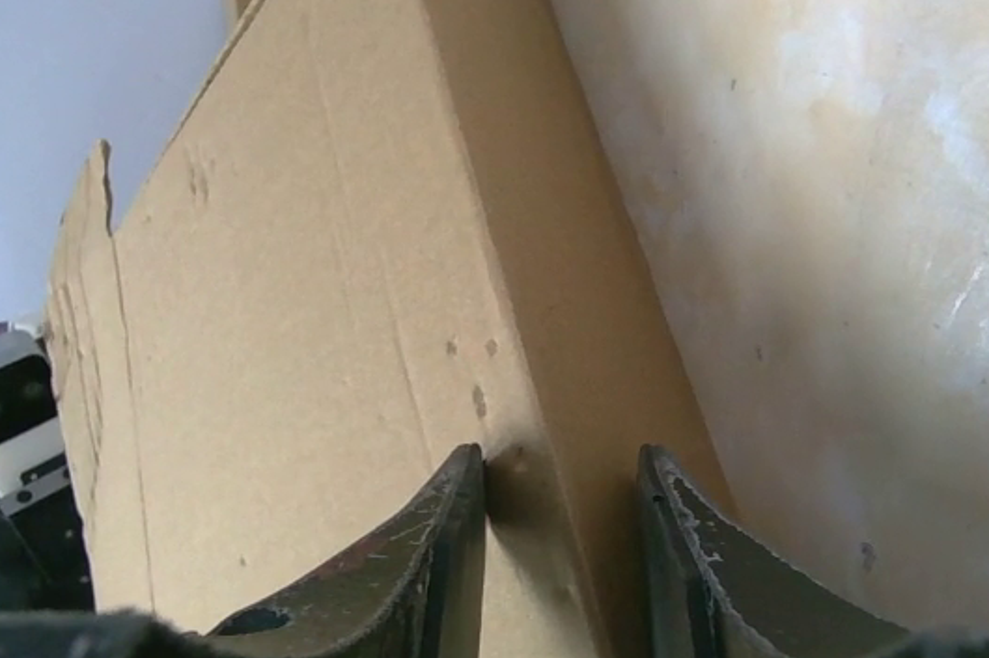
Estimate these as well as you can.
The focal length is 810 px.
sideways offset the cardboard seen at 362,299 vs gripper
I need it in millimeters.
left 47mm
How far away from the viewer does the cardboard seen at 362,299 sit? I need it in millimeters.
about 181mm
